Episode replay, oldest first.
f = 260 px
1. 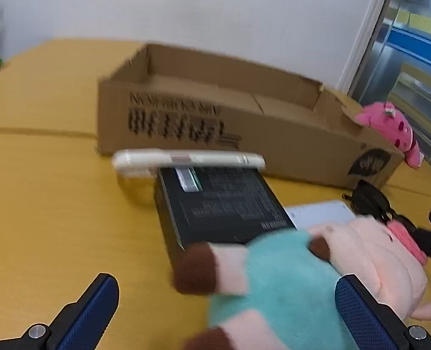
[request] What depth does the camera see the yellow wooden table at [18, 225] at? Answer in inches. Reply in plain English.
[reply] I'd say 7.3 inches.
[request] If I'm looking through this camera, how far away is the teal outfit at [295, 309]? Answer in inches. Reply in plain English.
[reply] 3.8 inches.
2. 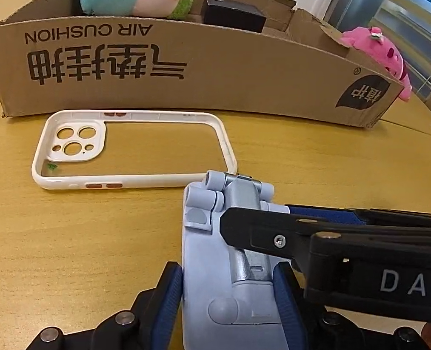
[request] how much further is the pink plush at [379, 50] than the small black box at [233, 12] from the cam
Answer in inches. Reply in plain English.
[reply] It's 3.2 inches farther away.
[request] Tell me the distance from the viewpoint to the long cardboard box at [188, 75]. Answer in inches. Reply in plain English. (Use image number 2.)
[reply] It's about 8.0 inches away.
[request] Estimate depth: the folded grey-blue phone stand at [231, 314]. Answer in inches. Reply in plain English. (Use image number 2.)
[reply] It's 4.0 inches away.
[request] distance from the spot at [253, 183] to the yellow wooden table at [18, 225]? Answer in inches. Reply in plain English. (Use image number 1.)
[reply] I get 8.9 inches.
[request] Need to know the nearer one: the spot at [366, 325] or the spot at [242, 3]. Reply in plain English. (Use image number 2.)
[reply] The spot at [366, 325] is closer.
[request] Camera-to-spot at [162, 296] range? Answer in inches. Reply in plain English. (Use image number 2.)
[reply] That's 3.4 inches.
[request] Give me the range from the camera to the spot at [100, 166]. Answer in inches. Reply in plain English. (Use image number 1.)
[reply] Maybe 10.9 inches.
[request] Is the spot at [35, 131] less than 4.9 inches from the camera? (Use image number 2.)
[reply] No
